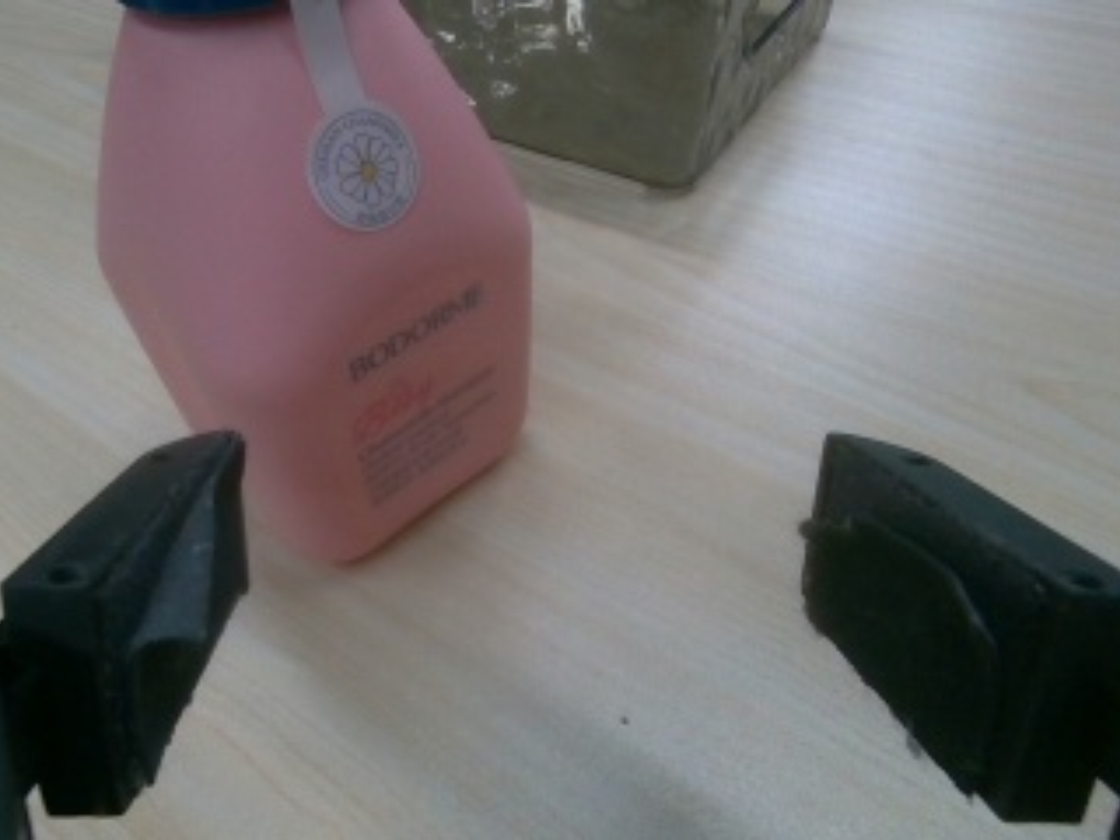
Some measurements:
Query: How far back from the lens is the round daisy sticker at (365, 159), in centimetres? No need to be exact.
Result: 11 centimetres
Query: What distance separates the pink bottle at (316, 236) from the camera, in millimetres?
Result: 113 millimetres
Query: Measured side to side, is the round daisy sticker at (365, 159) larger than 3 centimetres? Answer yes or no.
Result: no
